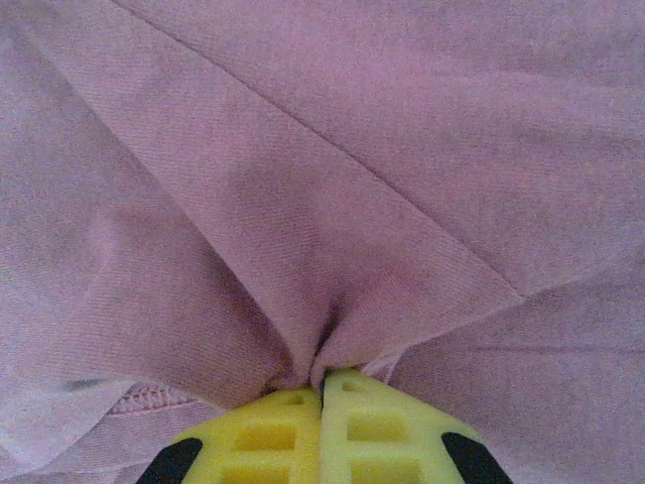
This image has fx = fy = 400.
> Which of these two is further from the camera: point (35, 215), point (616, 153)?
point (35, 215)
> What is the distance between the camera and point (591, 271)?
83 millimetres
> How much distance lies between point (616, 153) and point (568, 204), point to point?
13 millimetres
> How far off is point (415, 319) from whoever took this picture?
83 millimetres
> distance point (35, 215) and point (353, 94)
85 millimetres
> Please report the distance between the lens and point (183, 337).
84 millimetres
> What distance is point (353, 94) from the camera at?
81 millimetres
